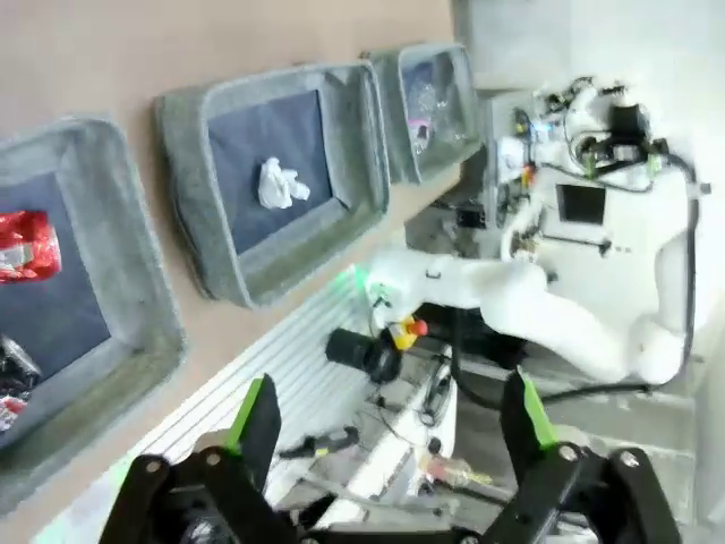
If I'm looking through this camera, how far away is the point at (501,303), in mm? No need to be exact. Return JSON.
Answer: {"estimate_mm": 781}
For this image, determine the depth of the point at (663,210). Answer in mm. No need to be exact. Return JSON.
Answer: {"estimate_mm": 2710}
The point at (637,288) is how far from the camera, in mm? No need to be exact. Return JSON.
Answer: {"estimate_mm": 3168}
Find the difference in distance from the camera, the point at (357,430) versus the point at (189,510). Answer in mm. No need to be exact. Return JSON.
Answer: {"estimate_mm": 938}
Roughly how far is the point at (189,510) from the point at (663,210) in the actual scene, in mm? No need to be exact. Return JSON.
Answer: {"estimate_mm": 3650}
